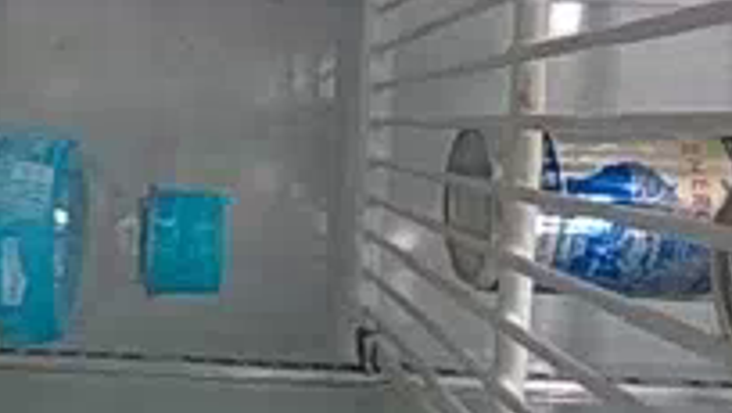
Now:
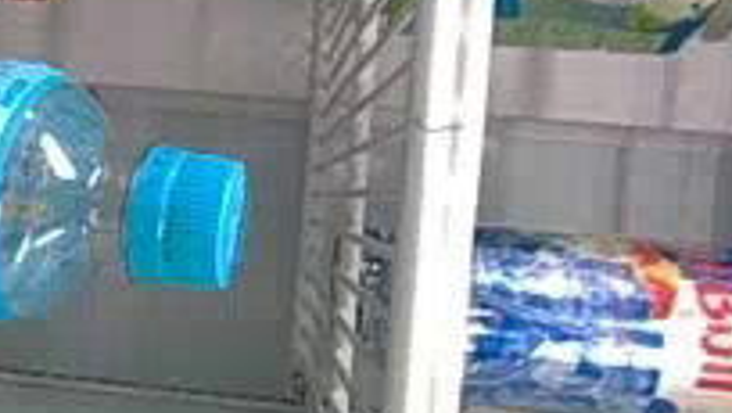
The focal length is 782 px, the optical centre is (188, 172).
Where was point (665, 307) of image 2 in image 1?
out of view
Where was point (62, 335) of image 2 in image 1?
hidden
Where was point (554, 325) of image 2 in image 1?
out of view
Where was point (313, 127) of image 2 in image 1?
out of view
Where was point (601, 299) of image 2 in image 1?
out of view
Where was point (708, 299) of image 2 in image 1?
out of view
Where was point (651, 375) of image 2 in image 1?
out of view
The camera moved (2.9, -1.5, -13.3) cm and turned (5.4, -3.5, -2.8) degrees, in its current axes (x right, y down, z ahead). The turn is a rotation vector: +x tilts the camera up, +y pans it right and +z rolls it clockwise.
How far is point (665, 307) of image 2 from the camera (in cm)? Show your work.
Match in image 1: out of view, so can't triangulate
Estimated depth ≈ 19.7 cm
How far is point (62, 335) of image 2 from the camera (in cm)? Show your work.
Match in image 1: hidden, so can't triangulate
Estimated depth ≈ 50.9 cm
